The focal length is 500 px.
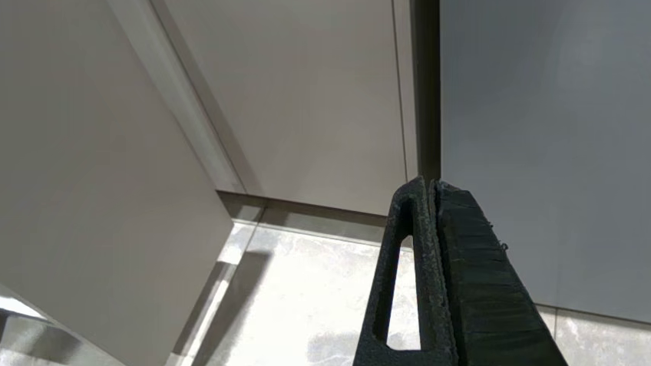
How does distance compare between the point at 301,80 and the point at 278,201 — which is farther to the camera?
the point at 278,201

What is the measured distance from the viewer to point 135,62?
64.3 centimetres

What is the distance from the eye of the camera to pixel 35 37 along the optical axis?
517mm

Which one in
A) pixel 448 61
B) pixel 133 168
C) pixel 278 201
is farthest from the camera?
pixel 278 201

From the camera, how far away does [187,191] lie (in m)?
0.773

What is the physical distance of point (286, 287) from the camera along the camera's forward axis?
927mm

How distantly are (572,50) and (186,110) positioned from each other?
0.536m

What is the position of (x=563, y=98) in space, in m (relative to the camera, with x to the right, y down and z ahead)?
(0.236, -0.085, 0.473)

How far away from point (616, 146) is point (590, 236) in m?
0.181

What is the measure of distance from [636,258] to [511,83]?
354mm

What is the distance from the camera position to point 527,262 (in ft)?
2.406

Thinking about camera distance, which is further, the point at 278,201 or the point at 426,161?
the point at 278,201

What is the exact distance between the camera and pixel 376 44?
1.919ft

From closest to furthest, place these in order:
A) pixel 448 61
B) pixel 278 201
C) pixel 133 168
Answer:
pixel 448 61 → pixel 133 168 → pixel 278 201

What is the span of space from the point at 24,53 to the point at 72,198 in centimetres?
15.3

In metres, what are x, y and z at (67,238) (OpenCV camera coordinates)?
(-0.277, 0.062, 0.579)

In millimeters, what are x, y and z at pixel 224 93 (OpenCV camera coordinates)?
(-141, -126, 747)

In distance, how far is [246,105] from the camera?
75.6 centimetres

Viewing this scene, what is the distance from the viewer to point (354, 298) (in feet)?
2.922

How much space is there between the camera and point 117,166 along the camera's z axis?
636 mm

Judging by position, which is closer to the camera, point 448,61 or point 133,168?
point 448,61

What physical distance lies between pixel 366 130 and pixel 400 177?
4.14 inches

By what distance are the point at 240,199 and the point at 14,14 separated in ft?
1.962
